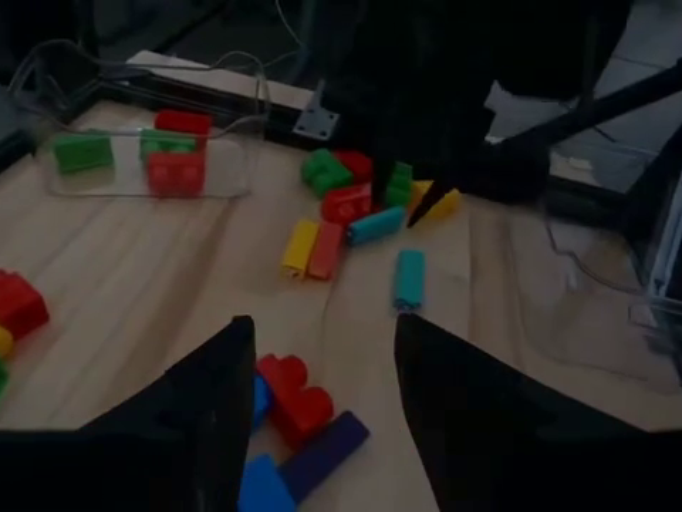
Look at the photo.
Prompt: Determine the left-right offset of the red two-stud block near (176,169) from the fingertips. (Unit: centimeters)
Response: Left by 13.6cm.

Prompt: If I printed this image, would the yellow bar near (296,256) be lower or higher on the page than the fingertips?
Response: Higher.

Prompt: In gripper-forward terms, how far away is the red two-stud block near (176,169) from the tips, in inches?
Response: 16.4in.

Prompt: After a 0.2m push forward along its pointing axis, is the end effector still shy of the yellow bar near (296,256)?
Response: Yes.

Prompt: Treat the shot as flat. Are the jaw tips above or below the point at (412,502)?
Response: Above.

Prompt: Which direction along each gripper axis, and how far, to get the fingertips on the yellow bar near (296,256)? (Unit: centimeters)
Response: Left by 0.4cm, down by 9.7cm, forward by 33.5cm.

